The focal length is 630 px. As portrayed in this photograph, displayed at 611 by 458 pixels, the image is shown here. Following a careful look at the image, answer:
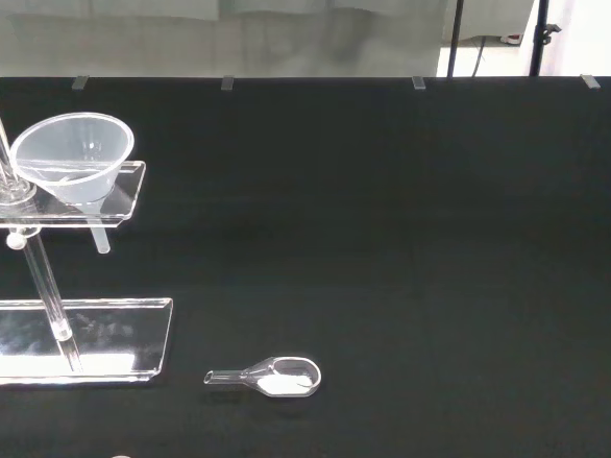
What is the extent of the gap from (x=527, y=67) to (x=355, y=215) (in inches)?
35.71

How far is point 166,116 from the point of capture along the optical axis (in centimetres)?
94.4

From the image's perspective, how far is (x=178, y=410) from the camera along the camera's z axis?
0.568m

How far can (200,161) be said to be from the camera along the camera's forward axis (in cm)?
85.9

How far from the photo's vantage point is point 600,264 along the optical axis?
0.724 m

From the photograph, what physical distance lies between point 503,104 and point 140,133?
550 mm

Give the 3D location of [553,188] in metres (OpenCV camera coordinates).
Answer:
(0.321, -0.053, 0.829)

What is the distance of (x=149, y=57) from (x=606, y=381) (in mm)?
1108

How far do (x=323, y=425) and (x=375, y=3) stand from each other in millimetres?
980

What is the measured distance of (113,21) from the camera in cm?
131.2

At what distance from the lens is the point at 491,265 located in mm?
719

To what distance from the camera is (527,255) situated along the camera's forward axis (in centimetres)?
73.2

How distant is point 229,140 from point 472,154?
1.116ft

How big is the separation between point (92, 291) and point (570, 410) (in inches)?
19.01

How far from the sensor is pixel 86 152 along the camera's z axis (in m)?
0.519

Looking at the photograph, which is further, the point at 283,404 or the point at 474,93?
the point at 474,93

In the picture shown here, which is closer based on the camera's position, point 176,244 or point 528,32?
point 176,244

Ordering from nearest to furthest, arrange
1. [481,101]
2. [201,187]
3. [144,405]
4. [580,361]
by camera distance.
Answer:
[144,405], [580,361], [201,187], [481,101]

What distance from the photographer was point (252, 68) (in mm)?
1389

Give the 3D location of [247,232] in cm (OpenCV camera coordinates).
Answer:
(-6.8, 0.4, 75.2)

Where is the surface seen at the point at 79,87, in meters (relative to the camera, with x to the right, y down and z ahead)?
(-0.352, -0.222, 1.003)

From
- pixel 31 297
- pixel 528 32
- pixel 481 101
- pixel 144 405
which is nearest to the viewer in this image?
pixel 144 405

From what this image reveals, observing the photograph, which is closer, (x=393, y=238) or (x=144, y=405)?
(x=144, y=405)
